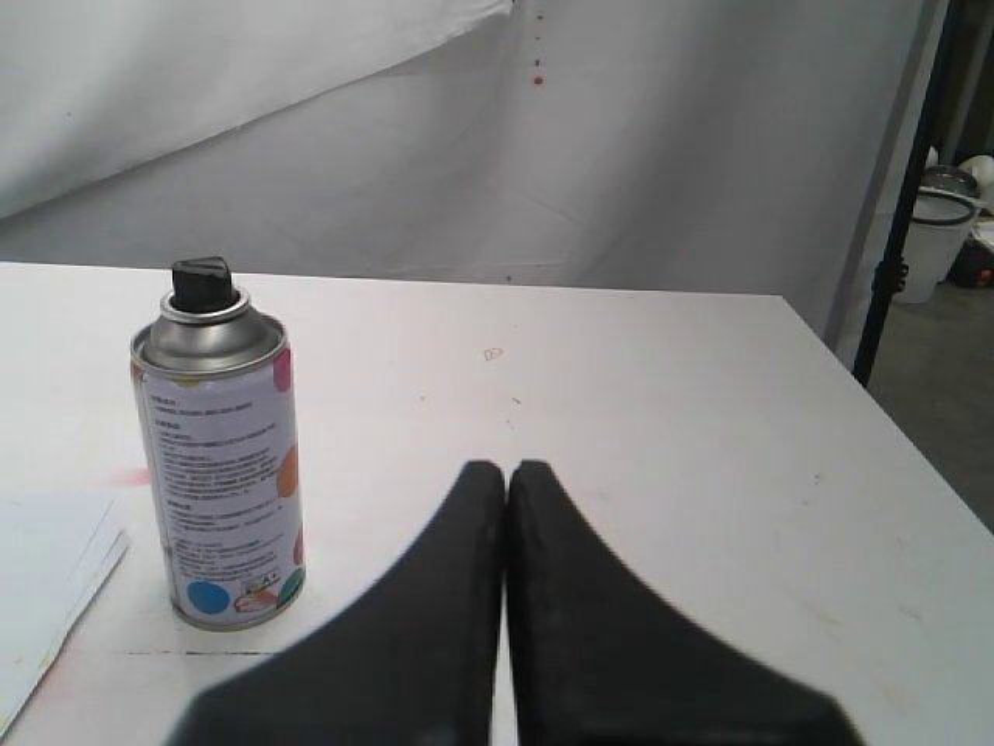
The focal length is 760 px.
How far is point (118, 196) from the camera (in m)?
0.89
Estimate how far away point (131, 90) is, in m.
0.83
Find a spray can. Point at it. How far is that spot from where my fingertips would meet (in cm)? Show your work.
Where the fingertips would meet: pixel (505, 556), depth ≈ 12.0 cm
Spray can: pixel (222, 457), depth ≈ 30.3 cm
Ahead = object depth - fingertip depth = 30.3 - 12.0 = 18.3 cm
Right of the fingertips ≈ -10.9 cm
Down from the fingertips ≈ 1.2 cm
Total distance = sqrt(ahead^2 + right^2 + down^2) = sqrt(18.3^2 + (-10.9)^2 + 1.2^2) = 21.3 cm
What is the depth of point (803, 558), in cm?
40.6
